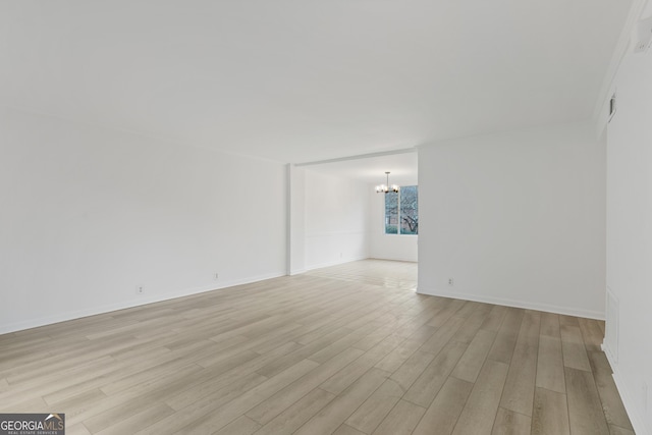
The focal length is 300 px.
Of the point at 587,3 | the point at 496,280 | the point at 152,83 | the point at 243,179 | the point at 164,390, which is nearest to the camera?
the point at 587,3

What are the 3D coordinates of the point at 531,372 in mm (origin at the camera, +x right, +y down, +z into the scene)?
(1699, 1281, 2484)

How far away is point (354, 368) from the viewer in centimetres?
256

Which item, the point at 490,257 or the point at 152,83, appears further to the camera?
the point at 490,257

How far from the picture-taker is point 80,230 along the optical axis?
12.9ft

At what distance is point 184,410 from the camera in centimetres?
199

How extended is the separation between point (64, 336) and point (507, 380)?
439 centimetres

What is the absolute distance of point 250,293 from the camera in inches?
204

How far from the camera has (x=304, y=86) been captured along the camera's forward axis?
115 inches

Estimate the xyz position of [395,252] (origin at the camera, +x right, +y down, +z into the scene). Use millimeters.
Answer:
(2295, 1139, 9875)

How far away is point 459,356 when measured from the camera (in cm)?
279

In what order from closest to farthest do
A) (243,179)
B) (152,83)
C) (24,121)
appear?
(152,83) → (24,121) → (243,179)

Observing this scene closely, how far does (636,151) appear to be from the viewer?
6.29 feet

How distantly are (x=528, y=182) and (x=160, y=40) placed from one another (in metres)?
4.65

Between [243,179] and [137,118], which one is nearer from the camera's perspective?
[137,118]

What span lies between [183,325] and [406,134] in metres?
4.02

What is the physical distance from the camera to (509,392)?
7.20ft

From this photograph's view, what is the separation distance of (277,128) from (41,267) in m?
3.39

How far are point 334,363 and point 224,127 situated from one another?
132 inches

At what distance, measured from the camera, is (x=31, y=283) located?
11.7 feet

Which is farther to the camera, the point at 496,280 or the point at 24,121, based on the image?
the point at 496,280

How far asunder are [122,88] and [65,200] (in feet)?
6.12

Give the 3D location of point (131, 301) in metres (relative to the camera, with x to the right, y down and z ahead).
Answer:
(-2.84, 1.22, 4.40)
